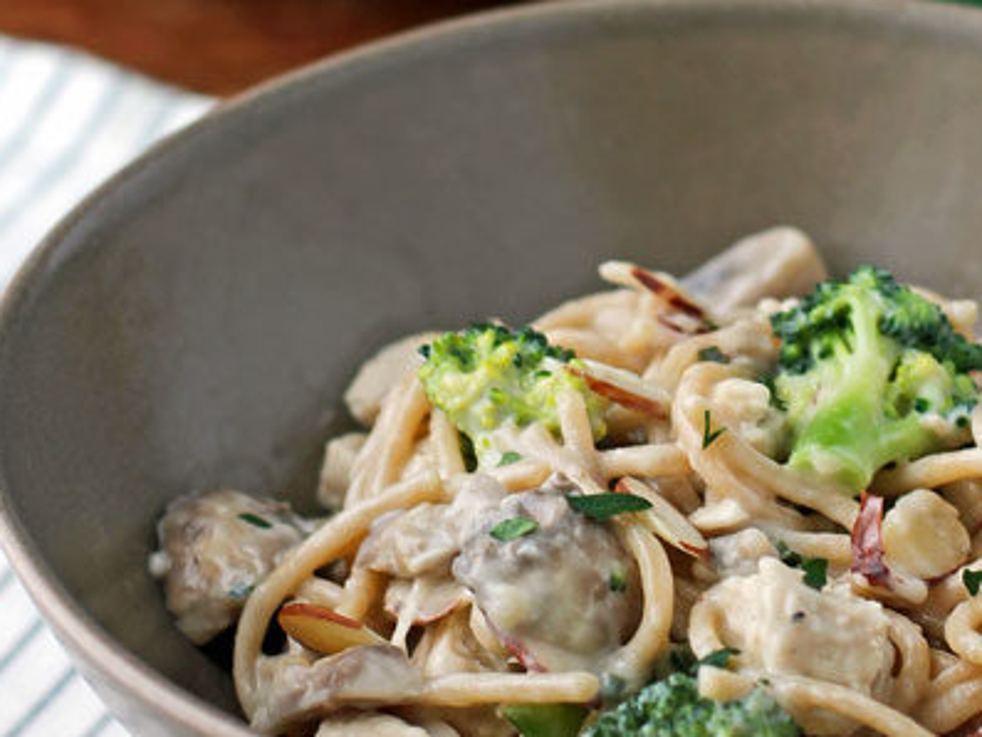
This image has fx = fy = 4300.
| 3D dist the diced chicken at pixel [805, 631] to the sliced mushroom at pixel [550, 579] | 1.3 inches |
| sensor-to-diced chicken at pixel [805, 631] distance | 19.8 inches |
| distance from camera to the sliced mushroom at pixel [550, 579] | 20.2 inches |
